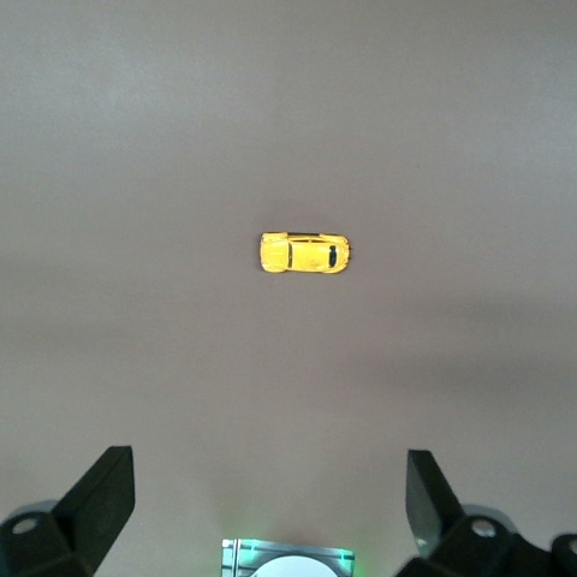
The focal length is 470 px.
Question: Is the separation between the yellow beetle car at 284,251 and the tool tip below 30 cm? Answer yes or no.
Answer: no

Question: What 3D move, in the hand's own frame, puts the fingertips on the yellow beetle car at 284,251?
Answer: 0.9 cm to the left, 6.0 cm up, 38.7 cm forward

